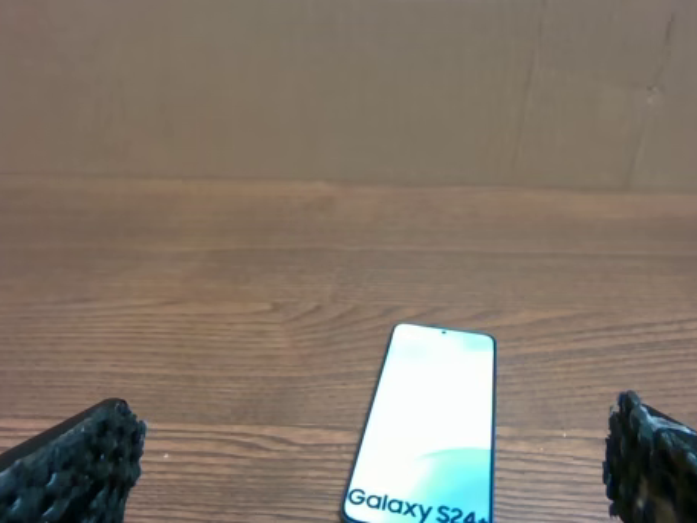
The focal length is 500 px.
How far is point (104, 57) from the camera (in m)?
0.55
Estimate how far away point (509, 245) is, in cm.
49.3
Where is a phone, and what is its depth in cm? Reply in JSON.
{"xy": [419, 482], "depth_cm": 25.8}
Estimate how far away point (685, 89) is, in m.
0.56
